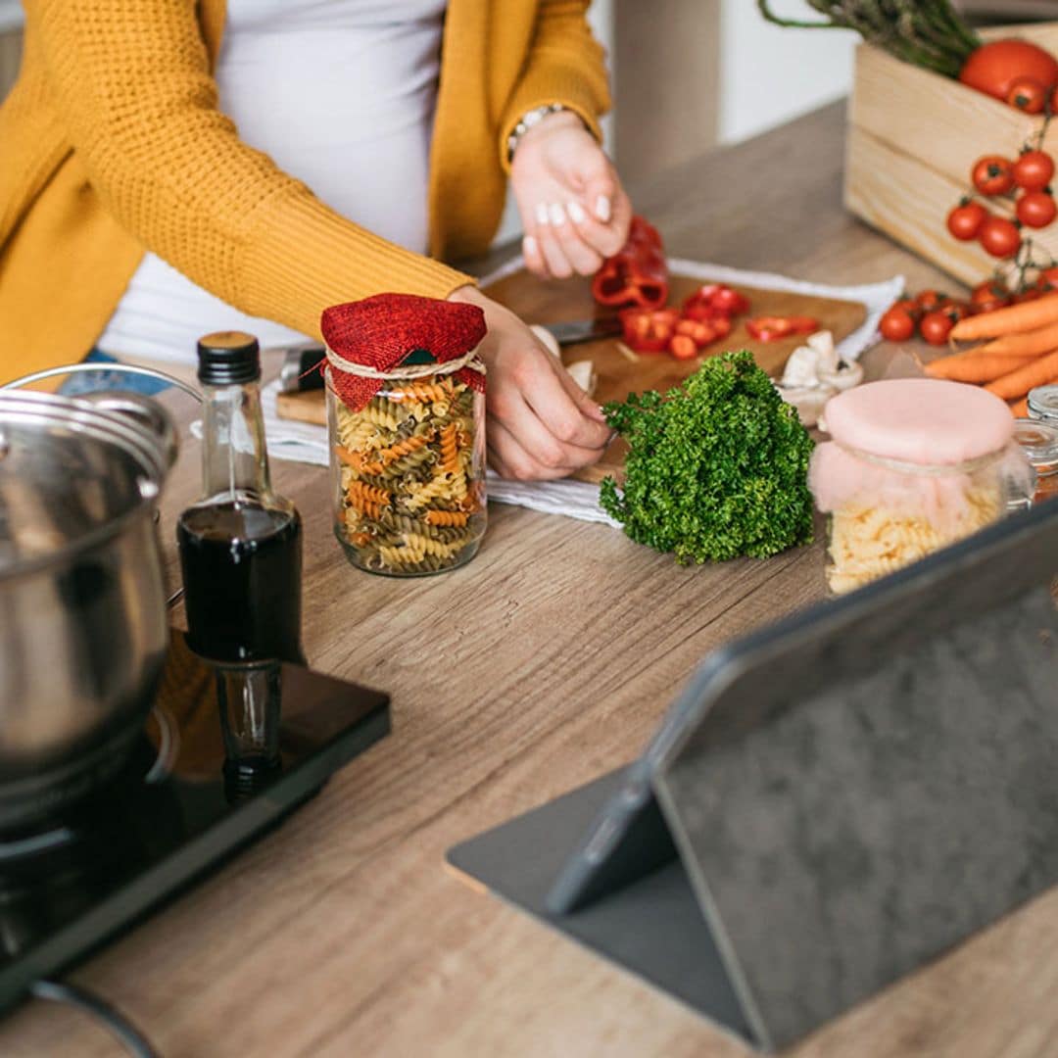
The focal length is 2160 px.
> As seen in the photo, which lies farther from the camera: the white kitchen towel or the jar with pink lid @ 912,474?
white kitchen towel
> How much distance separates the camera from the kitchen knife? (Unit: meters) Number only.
1.8
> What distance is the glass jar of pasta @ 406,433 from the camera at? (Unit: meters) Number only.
1.4
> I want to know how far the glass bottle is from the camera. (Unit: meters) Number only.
1.3
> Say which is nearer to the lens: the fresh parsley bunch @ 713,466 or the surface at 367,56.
fresh parsley bunch @ 713,466
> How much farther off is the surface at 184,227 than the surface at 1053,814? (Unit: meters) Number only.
0.5
